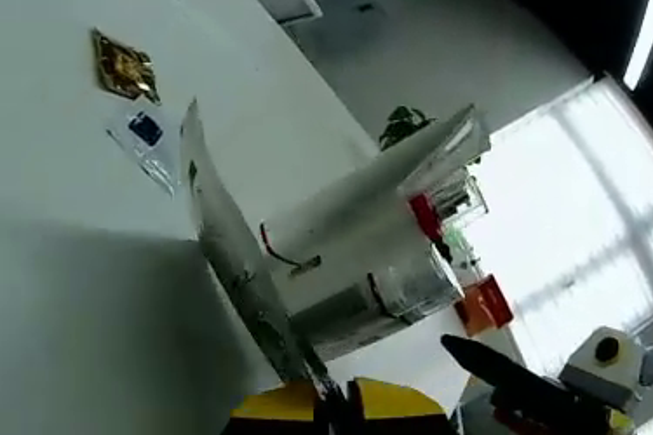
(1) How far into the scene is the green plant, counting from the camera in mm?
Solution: 1088
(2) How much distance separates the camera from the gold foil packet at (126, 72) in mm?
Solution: 228
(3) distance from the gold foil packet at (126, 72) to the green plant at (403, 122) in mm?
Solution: 948
